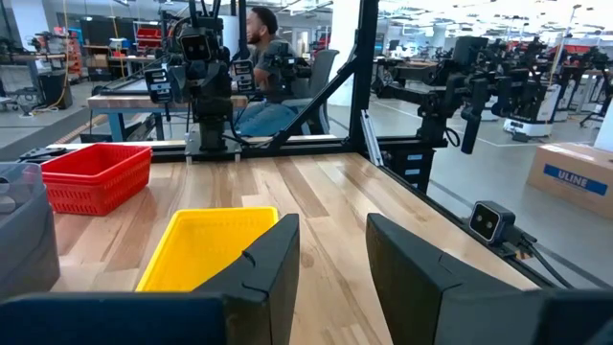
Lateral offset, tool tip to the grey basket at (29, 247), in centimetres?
left by 29
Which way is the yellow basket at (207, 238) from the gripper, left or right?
left
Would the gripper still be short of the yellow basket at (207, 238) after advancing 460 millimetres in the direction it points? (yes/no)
no
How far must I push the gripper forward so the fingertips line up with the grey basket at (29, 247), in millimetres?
169
